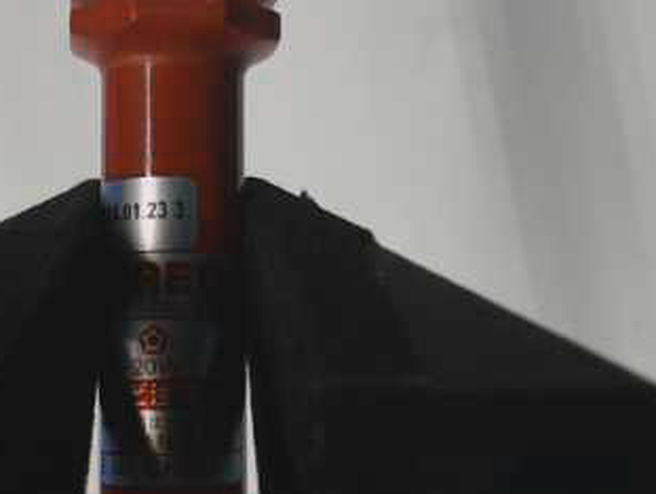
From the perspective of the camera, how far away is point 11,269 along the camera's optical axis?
0.110m

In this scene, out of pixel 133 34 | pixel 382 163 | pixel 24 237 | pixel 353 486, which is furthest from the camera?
pixel 382 163

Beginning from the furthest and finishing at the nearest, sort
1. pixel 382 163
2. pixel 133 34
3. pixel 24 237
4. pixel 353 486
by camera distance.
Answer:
pixel 382 163
pixel 133 34
pixel 24 237
pixel 353 486

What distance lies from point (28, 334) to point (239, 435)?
0.056m

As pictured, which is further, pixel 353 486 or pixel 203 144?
pixel 203 144

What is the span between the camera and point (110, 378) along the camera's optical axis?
0.148 metres

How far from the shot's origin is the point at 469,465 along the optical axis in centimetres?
7.8

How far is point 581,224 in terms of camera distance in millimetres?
271

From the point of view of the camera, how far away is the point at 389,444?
0.262 feet

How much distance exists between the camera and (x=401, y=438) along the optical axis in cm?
8.0

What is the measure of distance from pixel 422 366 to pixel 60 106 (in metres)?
0.179

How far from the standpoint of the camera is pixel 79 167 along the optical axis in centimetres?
25.8

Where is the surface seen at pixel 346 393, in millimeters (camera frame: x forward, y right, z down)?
(85, 1, 9)

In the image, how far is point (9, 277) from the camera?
0.107m

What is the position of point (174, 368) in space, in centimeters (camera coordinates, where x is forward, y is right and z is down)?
(14.6, -1.6, 1.3)

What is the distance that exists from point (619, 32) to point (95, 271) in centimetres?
15.1

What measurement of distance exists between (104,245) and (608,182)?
5.68 inches

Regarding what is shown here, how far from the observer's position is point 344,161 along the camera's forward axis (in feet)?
0.865

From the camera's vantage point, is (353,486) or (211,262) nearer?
(353,486)

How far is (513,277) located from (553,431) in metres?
0.192

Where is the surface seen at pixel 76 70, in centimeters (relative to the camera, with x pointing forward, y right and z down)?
(25.5, -4.7, -3.3)

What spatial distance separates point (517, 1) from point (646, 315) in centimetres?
6.6
